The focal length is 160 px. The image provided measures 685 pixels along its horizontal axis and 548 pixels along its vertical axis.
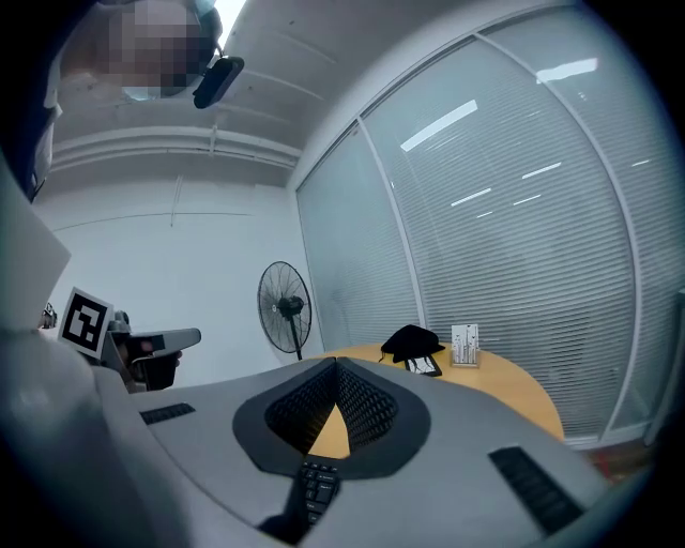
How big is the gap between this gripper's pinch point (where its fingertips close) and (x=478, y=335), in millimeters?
848

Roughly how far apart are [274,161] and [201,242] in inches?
47.84

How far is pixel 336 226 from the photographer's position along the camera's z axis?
1301 millimetres

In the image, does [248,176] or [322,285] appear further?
[248,176]

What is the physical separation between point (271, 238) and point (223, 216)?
0.57 m

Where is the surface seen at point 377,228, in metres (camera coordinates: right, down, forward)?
(0.229, -0.296, 1.009)

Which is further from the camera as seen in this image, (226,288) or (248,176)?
(248,176)

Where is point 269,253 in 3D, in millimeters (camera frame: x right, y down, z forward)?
(-778, -226, 1639)

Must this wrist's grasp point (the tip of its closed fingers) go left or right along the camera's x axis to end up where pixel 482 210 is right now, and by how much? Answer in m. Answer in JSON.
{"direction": "right", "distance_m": 0.636}

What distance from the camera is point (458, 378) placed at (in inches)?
14.66

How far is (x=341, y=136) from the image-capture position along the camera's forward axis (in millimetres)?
1158

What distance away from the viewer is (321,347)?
1.55 metres

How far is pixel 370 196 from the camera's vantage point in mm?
1022

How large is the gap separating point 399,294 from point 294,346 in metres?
0.96

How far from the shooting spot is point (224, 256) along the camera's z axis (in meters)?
1.35

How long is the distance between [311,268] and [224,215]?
3.616 ft

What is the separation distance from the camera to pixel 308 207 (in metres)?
1.61

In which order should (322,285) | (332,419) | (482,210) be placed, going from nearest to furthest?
(332,419)
(482,210)
(322,285)

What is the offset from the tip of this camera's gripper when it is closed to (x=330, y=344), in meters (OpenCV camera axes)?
(-0.105, 0.621, 1.375)

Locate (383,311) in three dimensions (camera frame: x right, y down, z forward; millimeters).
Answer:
(272, 246, 1015)

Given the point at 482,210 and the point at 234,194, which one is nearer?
the point at 482,210

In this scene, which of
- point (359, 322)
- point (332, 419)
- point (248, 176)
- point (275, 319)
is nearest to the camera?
point (332, 419)

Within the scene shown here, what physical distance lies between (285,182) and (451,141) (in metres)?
2.02

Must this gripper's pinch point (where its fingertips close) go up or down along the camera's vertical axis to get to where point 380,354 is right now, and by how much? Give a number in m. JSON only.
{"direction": "down", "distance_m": 0.321}

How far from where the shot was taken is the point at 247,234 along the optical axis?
5.059 feet

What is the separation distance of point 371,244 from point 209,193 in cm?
180.8

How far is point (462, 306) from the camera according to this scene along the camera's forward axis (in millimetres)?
661
